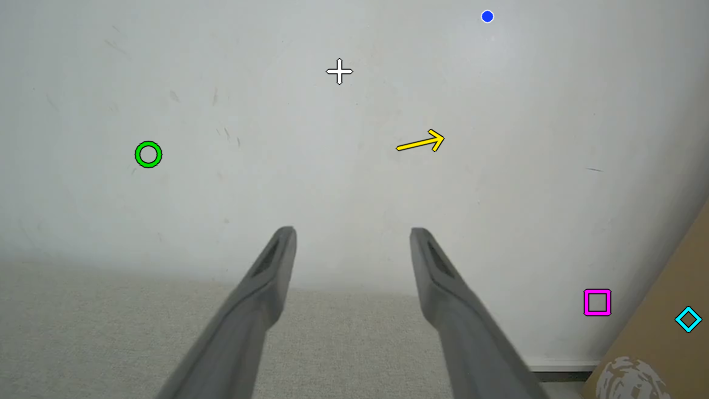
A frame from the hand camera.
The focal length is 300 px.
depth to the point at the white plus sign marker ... 48.0 centimeters
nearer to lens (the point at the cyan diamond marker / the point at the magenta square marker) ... the point at the cyan diamond marker
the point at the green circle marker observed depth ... 50.6 centimeters
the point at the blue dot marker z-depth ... 46.7 centimeters
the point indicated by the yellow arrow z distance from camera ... 51.9 centimeters
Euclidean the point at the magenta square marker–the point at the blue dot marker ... 65.0 centimeters
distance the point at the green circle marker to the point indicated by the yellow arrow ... 49.7 centimeters
